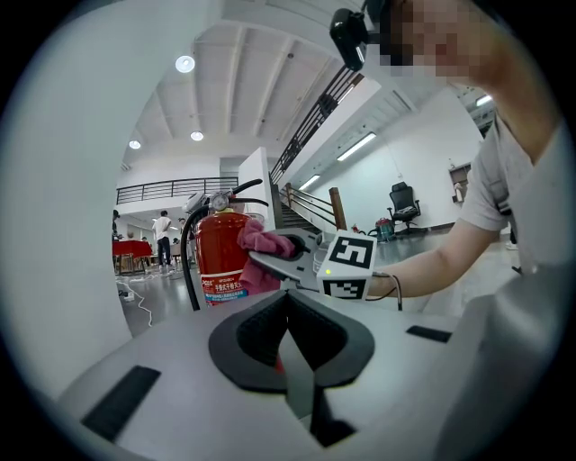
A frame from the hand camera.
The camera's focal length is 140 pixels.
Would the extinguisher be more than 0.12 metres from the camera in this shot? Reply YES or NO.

YES

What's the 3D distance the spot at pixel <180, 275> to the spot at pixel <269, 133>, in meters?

7.25 metres

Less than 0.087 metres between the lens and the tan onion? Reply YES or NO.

Not in this picture

